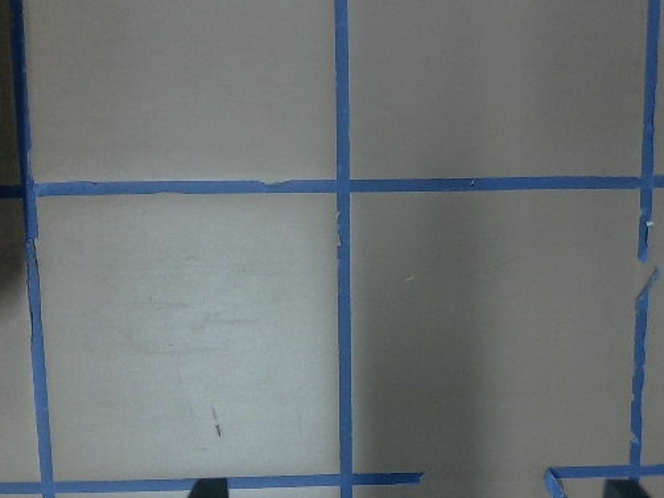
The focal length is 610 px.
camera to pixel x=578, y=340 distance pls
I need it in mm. About 485 mm.
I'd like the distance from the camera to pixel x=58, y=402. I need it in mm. About 493 mm.
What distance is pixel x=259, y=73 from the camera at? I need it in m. About 0.47 m.
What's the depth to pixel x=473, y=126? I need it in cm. About 47 cm.
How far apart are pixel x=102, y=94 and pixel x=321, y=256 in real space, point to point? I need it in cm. About 20 cm.
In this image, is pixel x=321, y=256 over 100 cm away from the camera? No.
